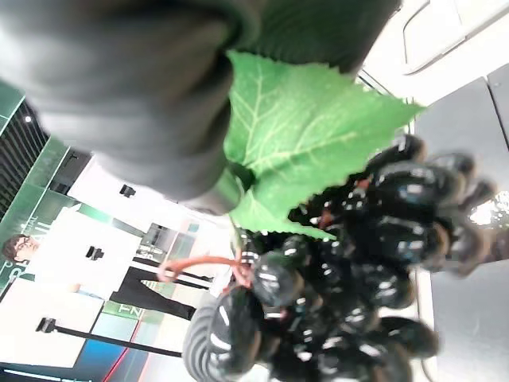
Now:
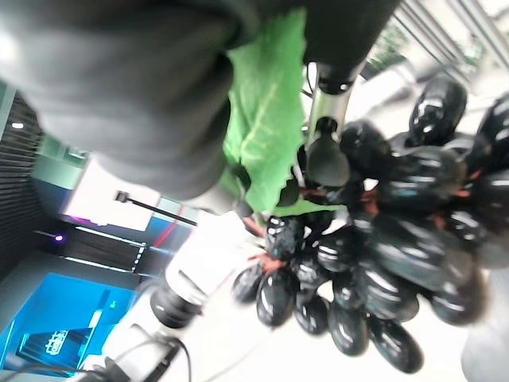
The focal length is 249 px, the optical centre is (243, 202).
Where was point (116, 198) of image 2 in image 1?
[39, 327]
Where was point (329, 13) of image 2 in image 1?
on the gripper
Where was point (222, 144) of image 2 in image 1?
on the gripper
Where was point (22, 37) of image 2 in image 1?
on the gripper
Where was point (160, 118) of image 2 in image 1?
on the gripper
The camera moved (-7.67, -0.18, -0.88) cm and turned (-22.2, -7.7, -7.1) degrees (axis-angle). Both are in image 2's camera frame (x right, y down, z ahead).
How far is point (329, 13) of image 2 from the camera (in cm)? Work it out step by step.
Same point in image 1: it moves with the camera, so can't triangulate
Estimated depth ≈ 6.2 cm
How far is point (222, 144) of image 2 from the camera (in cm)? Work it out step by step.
Same point in image 1: it moves with the camera, so can't triangulate
Estimated depth ≈ 6.6 cm
